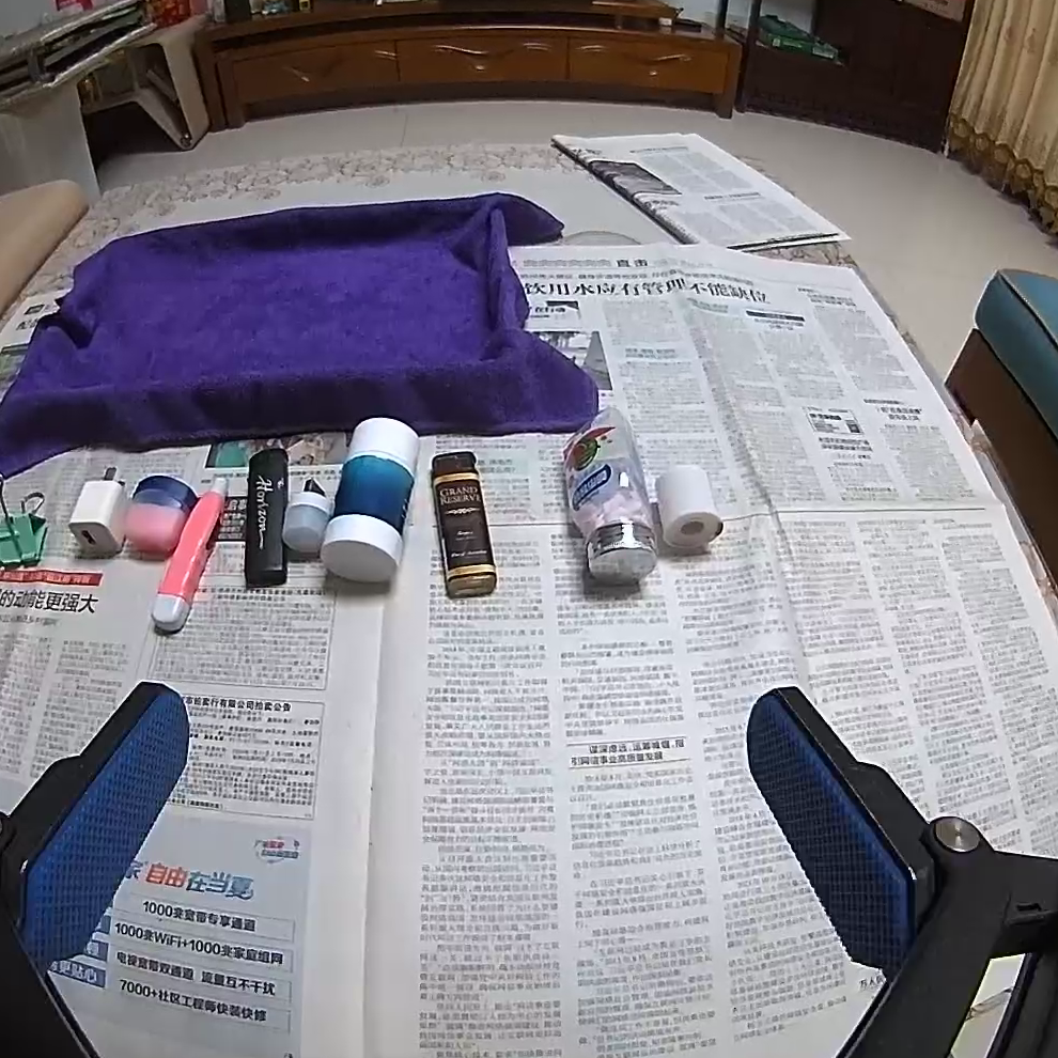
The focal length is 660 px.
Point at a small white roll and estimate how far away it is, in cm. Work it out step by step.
Location: (689, 517)
Edges: (685, 465), (694, 549)
Size in the image = √((694 − 685)² + (549 − 465)²) = 84 px
Real size ≈ 4.1 cm
Distance from the camera = focal length × real size ÷ size in the image = 660 × 4.1 ÷ 84 = 32.2 cm
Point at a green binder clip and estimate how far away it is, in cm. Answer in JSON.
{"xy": [13, 541], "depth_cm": 31.0}
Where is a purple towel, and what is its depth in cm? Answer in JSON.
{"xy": [304, 320], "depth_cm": 43.1}
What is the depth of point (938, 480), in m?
0.34
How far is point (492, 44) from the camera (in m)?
1.76
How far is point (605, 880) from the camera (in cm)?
21.9
